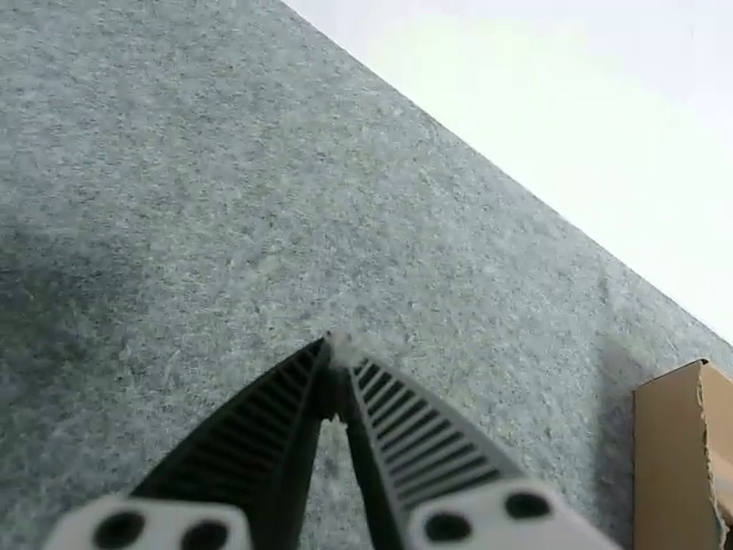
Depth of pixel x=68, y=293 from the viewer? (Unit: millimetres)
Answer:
203 millimetres
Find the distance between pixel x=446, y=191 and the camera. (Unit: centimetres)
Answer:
36.8 centimetres
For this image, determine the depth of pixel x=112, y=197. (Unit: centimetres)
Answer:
23.5 centimetres
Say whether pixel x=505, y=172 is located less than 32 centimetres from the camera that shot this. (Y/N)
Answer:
N
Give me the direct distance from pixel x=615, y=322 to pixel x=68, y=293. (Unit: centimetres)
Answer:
35.8 centimetres
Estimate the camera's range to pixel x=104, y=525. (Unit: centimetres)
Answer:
7.0 centimetres
